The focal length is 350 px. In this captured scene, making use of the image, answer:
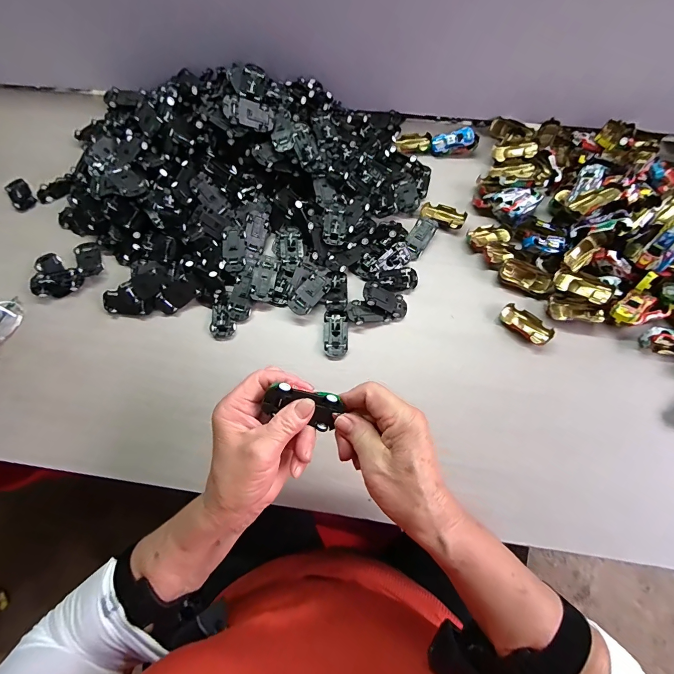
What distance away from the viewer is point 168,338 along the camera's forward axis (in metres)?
0.455

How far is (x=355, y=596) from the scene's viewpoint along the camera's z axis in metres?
0.347

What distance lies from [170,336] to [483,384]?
0.397 m

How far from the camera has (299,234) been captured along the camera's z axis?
0.480 m

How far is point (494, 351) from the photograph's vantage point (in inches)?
17.19

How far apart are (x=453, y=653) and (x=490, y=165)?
585mm

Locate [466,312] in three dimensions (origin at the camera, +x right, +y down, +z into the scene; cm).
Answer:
(16.8, -3.1, 45.6)

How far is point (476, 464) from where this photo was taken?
0.391m

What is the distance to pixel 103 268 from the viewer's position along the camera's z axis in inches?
19.06

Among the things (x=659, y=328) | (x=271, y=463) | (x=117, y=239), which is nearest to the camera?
(x=271, y=463)

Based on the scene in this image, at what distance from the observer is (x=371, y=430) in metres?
0.277

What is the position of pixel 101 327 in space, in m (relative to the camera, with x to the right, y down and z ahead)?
(-0.308, -0.013, 0.462)

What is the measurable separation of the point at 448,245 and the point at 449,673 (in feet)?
1.468

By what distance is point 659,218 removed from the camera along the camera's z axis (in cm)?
44.8

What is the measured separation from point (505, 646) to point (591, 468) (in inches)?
9.39

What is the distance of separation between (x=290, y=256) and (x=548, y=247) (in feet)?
1.092

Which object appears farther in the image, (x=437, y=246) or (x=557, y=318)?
(x=437, y=246)

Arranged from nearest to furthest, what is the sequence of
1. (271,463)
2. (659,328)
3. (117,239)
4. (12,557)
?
(271,463) < (659,328) < (117,239) < (12,557)

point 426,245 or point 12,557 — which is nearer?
point 426,245

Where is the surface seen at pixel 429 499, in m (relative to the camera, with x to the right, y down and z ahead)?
(0.062, 0.110, 0.239)

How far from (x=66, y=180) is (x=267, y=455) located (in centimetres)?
56.3

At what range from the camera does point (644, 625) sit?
34.65 inches

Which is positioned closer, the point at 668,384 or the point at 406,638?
the point at 406,638
